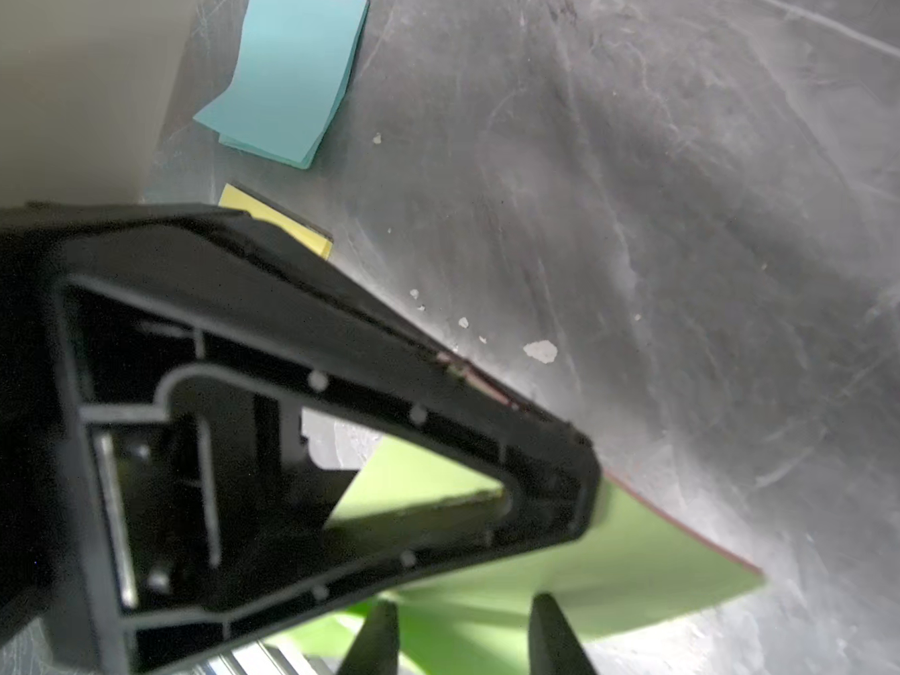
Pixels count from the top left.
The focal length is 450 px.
Horizontally, the green page located at (x=639, y=572) is offset from the gripper to the right.
The z-distance from the camera to the green page located at (x=639, y=572) is 0.085m.
